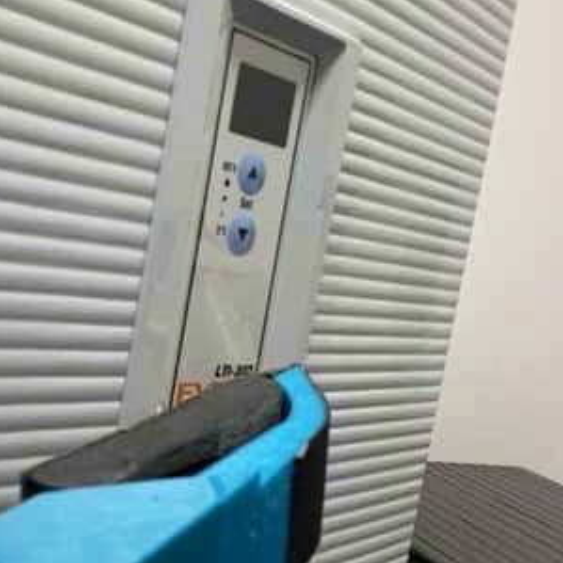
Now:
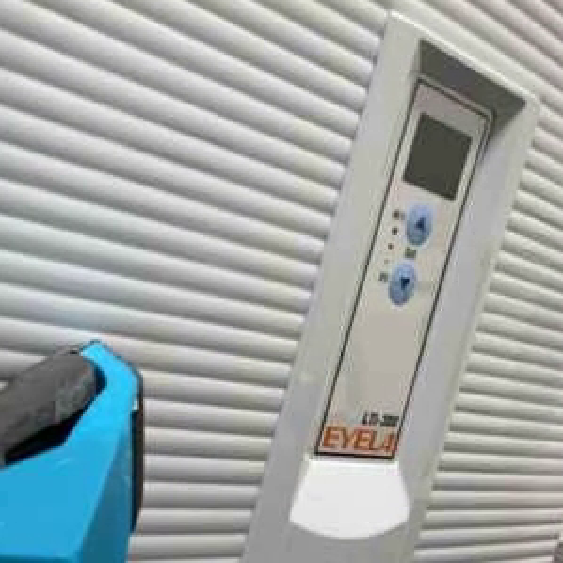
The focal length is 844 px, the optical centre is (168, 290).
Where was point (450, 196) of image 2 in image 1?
[281, 143]
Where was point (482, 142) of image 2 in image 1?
[308, 87]
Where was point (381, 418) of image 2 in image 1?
[234, 369]
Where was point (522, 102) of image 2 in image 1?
[342, 45]
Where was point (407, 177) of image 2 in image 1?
[234, 128]
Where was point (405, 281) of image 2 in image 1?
[244, 231]
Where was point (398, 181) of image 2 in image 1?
[224, 133]
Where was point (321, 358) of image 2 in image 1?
[163, 317]
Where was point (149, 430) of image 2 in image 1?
out of view
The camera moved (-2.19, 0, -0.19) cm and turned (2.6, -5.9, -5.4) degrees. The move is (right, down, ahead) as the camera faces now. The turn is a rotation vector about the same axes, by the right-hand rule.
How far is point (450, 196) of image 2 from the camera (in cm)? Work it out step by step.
Match in image 1: (281, 143)
Lens distortion: small
Without the rotation = (281, 143) rotated by (-2.6, 5.9, 5.4) degrees = (382, 195)
Disparity in x = 382 - 450 = -68 px
Pixels from centre = 382 - 168 = 214 px
Depth = (focal length * move right - pixels from centre * move ahead) / disparity = (844 * (-2.19) - 214 * (-0.19)) / (-68) = (-1848.36 - (-40.66)) / (-68) = -1807.7 / (-68) = 26.6 cm
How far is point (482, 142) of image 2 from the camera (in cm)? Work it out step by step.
Match in image 1: (308, 87)
Lens distortion: small
Without the rotation = (308, 87) rotated by (-2.6, 5.9, 5.4) degrees = (414, 141)
Disparity in x = 414 - 482 = -68 px
Pixels from centre = 414 - 168 = 246 px
Depth = (focal length * move right - pixels from centre * move ahead) / disparity = (844 * (-2.19) - 246 * (-0.19)) / (-68) = (-1848.36 - (-46.74)) / (-68) = -1801.62 / (-68) = 26.5 cm
